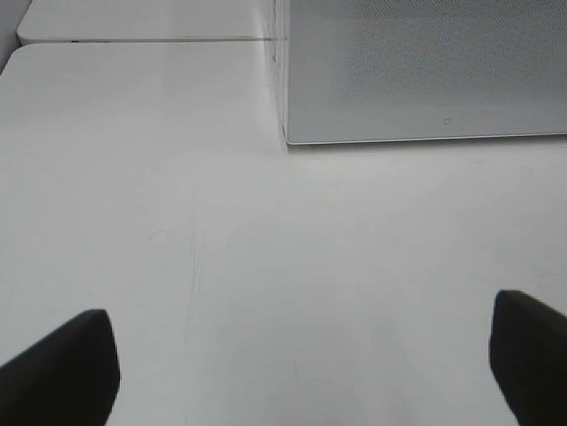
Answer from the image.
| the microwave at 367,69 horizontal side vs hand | right |
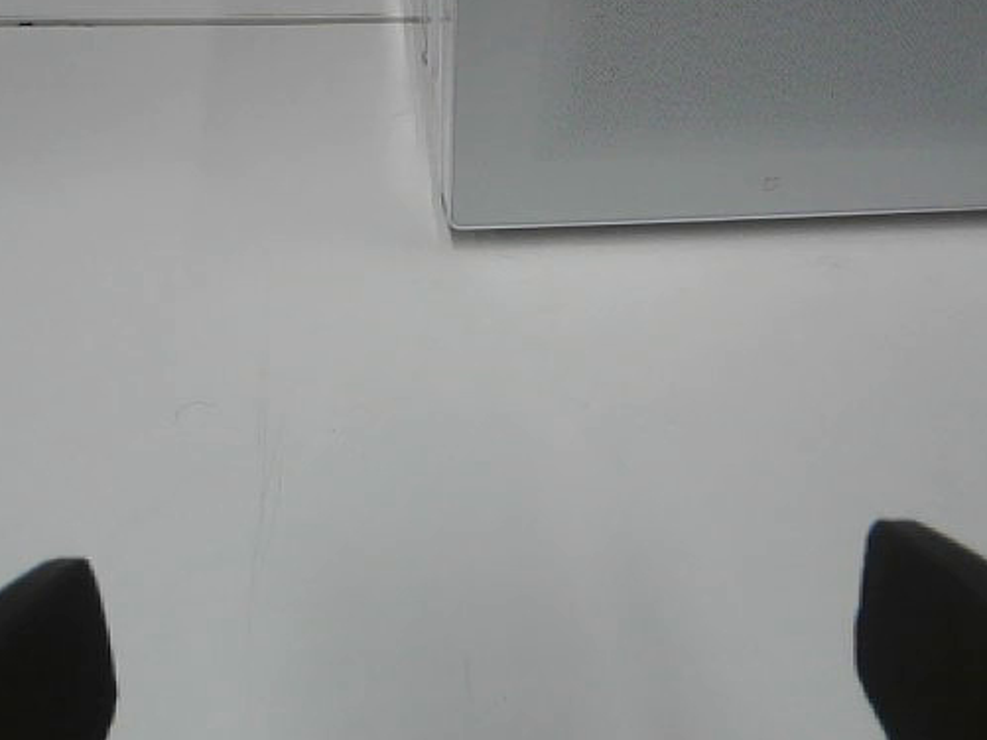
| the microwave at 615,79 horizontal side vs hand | right |
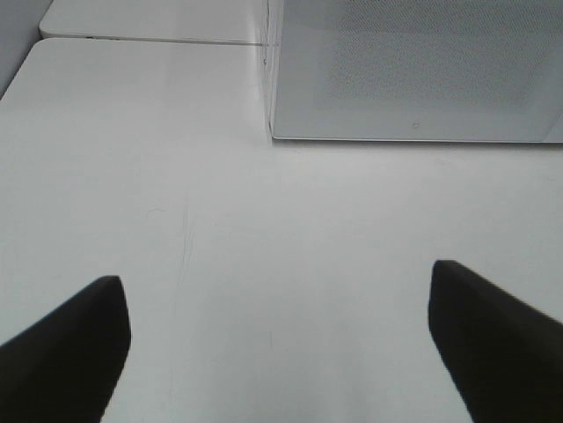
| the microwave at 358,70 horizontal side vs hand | right |
